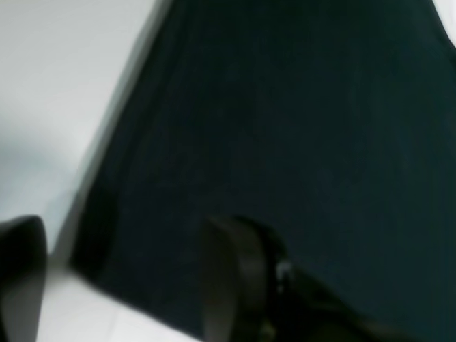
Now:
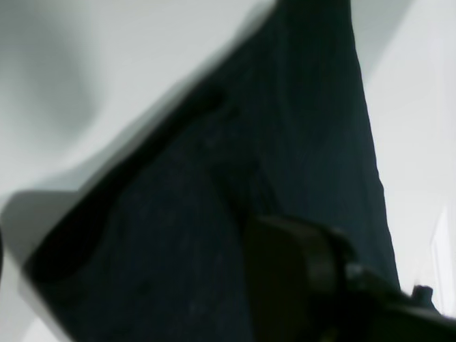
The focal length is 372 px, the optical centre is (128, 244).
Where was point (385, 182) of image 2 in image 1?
out of view
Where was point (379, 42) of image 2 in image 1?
out of view
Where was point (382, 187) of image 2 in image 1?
out of view
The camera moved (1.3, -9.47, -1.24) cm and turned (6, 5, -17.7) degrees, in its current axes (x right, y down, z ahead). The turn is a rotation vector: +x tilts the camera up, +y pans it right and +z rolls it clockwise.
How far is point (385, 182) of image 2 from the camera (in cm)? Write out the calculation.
Same point in image 1: out of view, so can't triangulate
Depth by eye ≈ 33.9 cm
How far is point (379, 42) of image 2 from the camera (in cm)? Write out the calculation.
Same point in image 1: out of view, so can't triangulate
Depth by eye ≈ 31.9 cm
